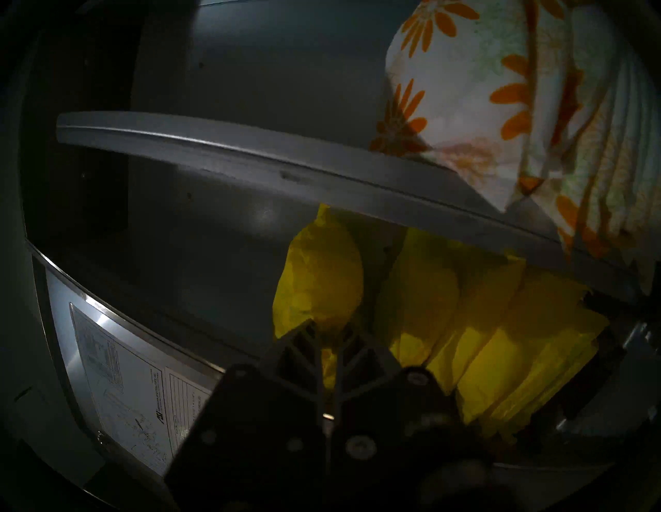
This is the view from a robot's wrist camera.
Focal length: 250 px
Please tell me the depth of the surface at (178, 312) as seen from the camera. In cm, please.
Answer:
15.7 cm
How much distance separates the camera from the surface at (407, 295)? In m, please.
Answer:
0.115 m
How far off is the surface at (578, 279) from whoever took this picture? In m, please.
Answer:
0.086 m
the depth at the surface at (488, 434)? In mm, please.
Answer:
118 mm
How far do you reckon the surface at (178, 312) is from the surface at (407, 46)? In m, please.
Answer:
0.205 m
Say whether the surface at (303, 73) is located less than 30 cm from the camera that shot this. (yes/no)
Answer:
yes
